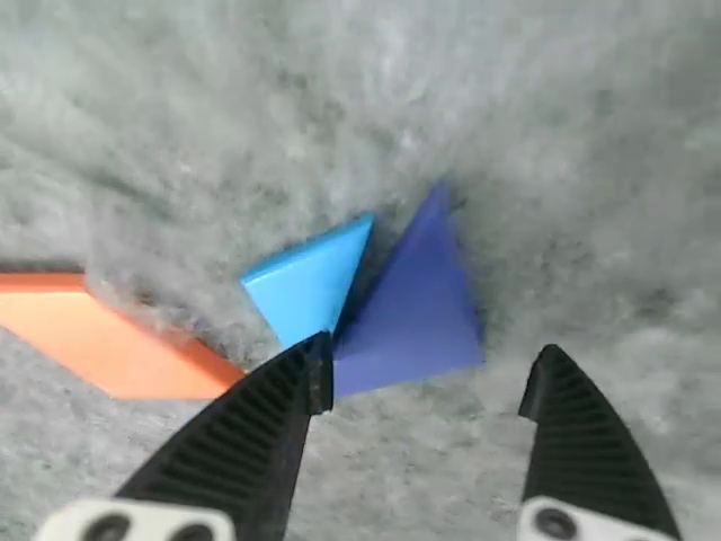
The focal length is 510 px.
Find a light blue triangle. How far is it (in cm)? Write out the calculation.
Position in the image: (299, 287)
Edge pixels: (305, 244), (338, 317)
Apparent size = sqrt((338 - 305)^2 + (317 - 244)^2) = 80 px
Actual size: about 2.0 cm
Depth = focal length * actual size / apparent size = 510 * 2.0 / 80 = 12.8 cm
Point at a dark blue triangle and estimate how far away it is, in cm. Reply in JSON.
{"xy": [414, 331], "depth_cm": 12.6}
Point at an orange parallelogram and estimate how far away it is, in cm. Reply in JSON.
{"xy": [131, 361], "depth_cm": 12.9}
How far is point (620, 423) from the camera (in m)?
0.094
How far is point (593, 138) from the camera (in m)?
0.105
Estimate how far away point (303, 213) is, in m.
0.117
